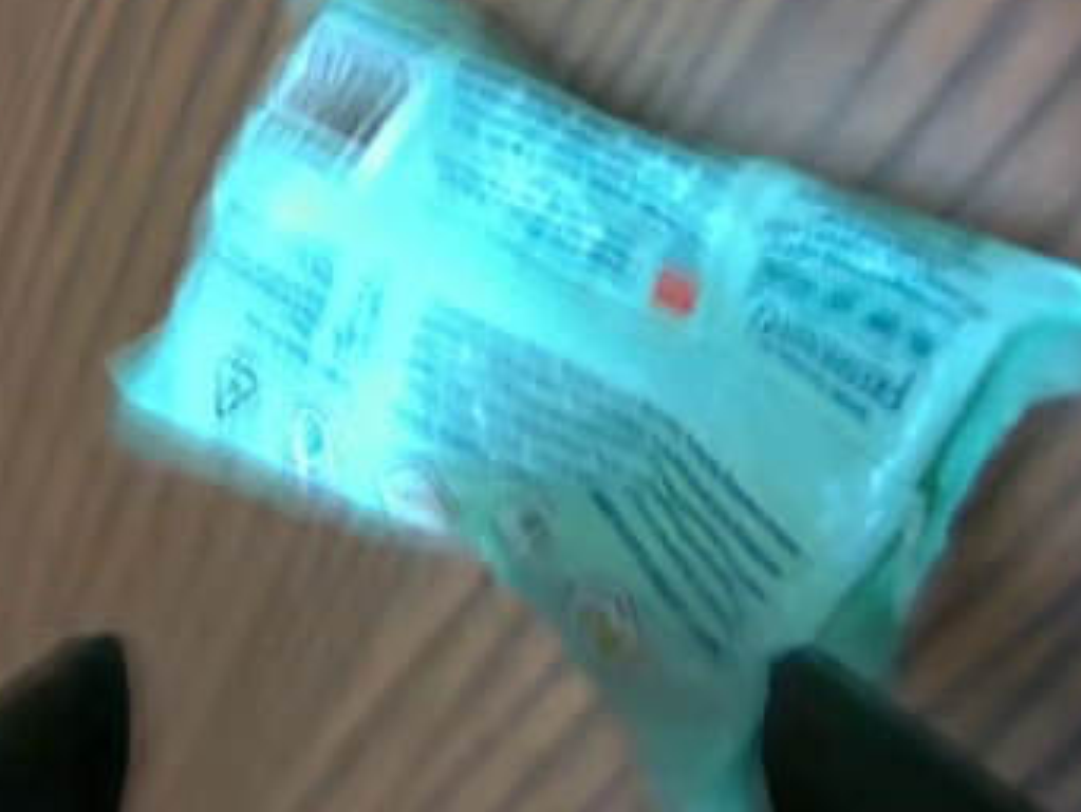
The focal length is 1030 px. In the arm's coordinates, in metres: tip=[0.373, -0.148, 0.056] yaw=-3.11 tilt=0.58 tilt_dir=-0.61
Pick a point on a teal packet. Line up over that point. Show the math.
Teal packet: pixel (556, 347)
Spot straight below the gripper: (600, 563)
Offset right in the picture: about -0.007 m
Offset up in the picture: about 0.027 m
Picture right, in the arm's axes = (cos(yaw), sin(yaw)) = (cos(-3.11), sin(-3.11)) = (-1.000, -0.032)
Picture up, in the arm's axes = (-sin(yaw), cos(yaw)) = (0.032, -1.000)
Move = offset right * picture right + offset up * picture up = -0.007 * (-1.000, -0.032) + 0.027 * (0.032, -1.000) = (0.008, -0.027) m
New position = tip + move = (0.373, -0.148) + (0.008, -0.027) = (0.381, -0.175) m
Distance to move = sqrt(0.008^2 + (-0.027)^2) = 0.028 m
Lined up to begin with (within 0.02 m)? 0.028 >= 0.02, so no
